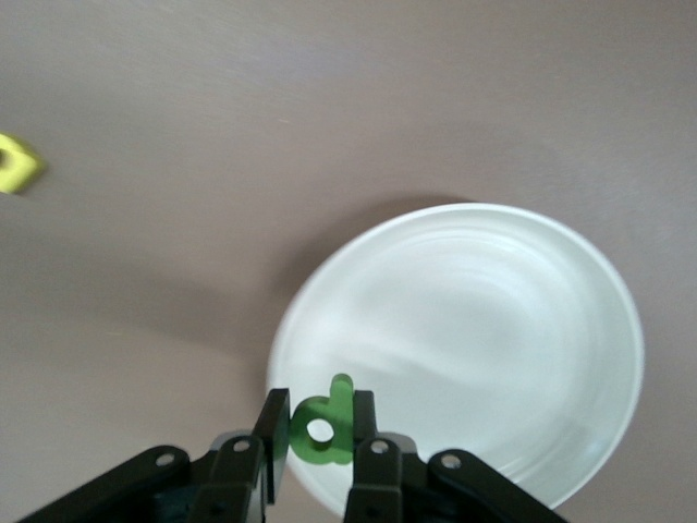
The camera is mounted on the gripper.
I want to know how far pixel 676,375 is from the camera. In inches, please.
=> About 10.1 in.
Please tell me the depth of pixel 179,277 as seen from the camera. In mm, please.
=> Pixel 179,277 sits about 228 mm away.
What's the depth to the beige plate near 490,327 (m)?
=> About 0.237 m.
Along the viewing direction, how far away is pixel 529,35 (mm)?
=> It's about 207 mm away.
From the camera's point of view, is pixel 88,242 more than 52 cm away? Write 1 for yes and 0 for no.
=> 0
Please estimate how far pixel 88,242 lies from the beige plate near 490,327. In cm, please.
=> About 22.3 cm apart.
